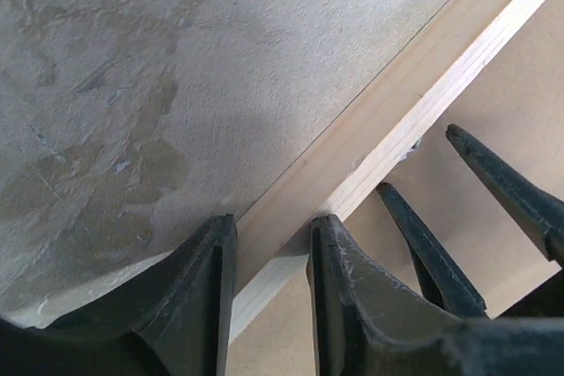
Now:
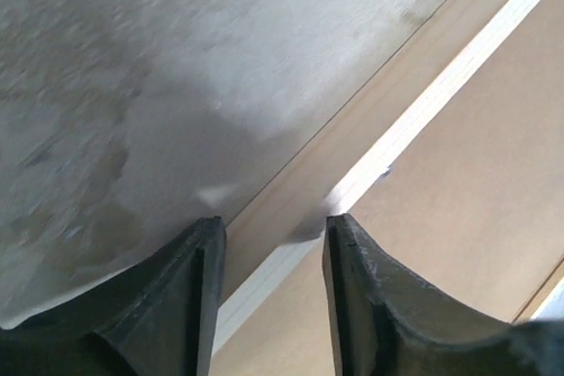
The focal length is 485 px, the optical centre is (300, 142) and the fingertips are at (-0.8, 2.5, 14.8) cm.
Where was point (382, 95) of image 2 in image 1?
[418, 61]
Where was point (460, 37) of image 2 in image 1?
[492, 6]
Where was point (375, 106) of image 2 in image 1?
[410, 73]
